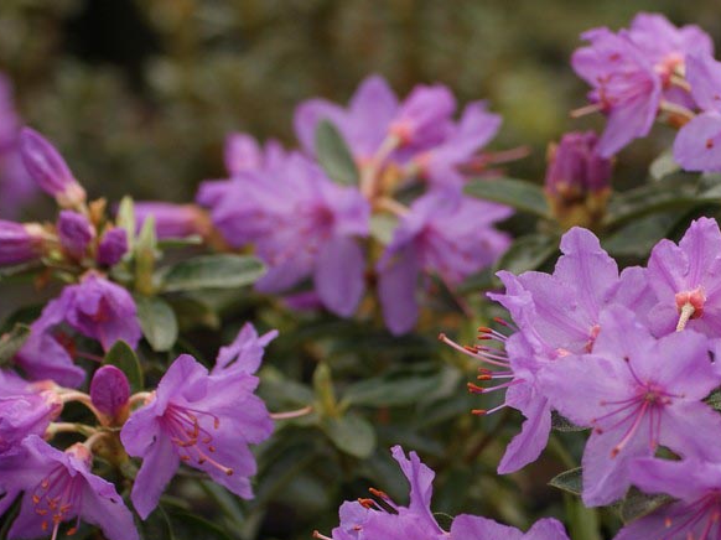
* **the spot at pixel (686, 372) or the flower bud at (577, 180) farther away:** the flower bud at (577, 180)
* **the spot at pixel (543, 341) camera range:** 0.43 m
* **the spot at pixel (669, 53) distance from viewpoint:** 0.52 m
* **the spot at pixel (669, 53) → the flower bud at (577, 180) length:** 0.03 m
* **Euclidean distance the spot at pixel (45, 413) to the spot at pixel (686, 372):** 0.14 m
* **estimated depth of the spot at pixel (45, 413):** 0.46 m
